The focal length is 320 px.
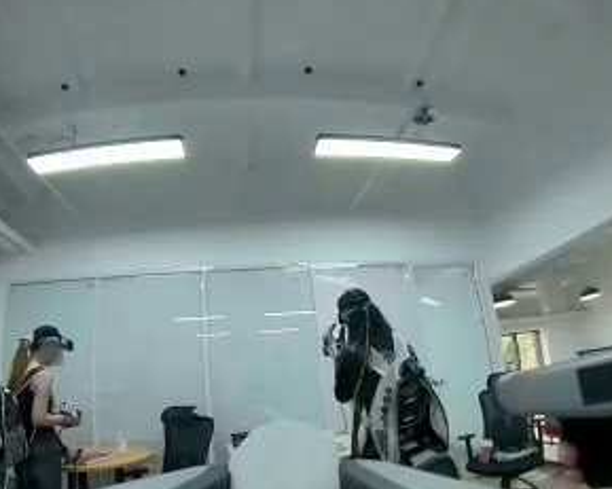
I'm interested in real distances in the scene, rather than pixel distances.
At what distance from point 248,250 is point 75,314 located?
174.3 cm

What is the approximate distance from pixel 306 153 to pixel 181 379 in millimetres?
2486

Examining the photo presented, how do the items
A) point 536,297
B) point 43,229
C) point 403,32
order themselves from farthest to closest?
1. point 536,297
2. point 43,229
3. point 403,32

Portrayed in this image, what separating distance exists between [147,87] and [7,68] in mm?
1163

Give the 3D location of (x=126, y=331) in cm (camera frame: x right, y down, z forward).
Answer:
(-157.9, 72.8, 246.9)

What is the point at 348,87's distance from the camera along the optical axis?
269.3cm

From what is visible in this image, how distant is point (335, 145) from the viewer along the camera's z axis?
220.5 cm

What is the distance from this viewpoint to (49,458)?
1119 millimetres

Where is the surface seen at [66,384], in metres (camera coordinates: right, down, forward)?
(-2.082, 1.156, 2.154)

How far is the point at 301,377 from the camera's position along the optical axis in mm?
2606

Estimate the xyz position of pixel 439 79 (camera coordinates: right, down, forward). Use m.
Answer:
(1.191, -1.494, 2.727)

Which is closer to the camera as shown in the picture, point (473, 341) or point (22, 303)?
point (22, 303)

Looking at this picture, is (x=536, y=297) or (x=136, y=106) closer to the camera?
(x=136, y=106)

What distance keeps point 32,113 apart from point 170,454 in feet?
9.854

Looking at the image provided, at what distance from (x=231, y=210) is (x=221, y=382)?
1.651m

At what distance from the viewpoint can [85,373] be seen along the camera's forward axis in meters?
2.234

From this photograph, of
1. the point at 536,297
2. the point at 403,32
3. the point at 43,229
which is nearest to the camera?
the point at 403,32

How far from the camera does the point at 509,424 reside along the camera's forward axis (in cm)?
202.9

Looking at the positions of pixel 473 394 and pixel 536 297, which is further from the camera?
pixel 536 297

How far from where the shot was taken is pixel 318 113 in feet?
9.327

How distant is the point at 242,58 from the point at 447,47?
64.29 inches

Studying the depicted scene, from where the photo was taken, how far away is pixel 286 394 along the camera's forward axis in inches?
99.23

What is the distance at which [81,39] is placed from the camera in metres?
1.874
